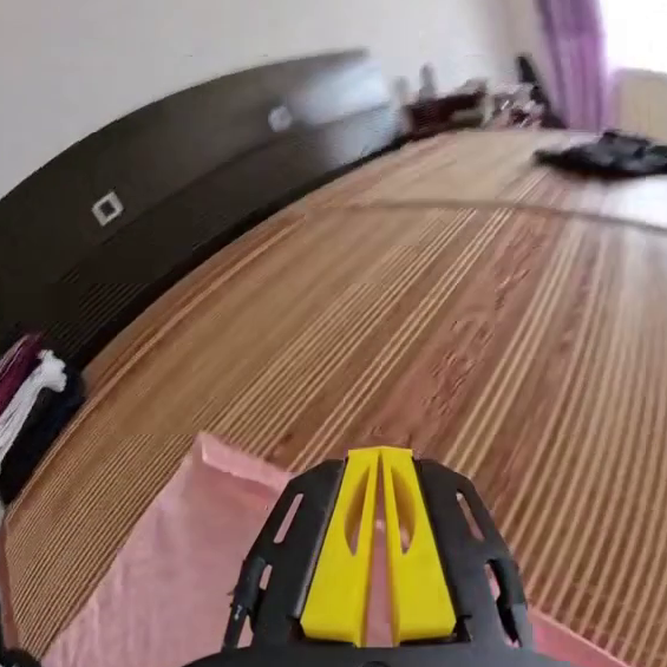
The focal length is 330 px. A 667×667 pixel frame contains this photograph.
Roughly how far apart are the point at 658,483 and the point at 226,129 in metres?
1.51

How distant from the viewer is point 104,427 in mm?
461

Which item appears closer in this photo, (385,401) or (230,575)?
(230,575)

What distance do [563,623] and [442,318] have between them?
0.926 feet

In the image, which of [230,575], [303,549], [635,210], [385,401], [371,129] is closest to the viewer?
[303,549]

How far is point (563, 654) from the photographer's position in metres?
0.09

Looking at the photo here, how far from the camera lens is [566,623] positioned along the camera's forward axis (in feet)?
0.32

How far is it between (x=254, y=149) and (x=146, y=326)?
866 millimetres

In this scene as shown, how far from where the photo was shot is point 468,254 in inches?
16.25

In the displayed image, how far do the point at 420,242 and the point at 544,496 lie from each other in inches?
15.82

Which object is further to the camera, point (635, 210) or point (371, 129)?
point (371, 129)

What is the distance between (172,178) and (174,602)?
1254 mm

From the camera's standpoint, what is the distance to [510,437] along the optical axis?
0.20 m

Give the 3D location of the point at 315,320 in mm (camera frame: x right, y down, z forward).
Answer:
(-22, -17, 418)

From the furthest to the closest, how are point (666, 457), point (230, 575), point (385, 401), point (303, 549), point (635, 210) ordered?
point (635, 210) > point (385, 401) > point (230, 575) > point (666, 457) > point (303, 549)

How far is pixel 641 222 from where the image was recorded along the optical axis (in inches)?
13.78

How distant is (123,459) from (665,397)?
0.57m

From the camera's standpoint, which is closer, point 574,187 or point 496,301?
point 496,301

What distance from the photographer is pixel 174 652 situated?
15.8cm

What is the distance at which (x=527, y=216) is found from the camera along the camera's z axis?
17.66 inches

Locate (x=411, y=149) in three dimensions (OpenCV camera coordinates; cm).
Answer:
(28.8, -76.8, 127.0)

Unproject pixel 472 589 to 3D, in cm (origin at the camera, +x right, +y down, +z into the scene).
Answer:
(2.8, 5.2, 5.1)

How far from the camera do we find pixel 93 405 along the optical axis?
55.3 cm
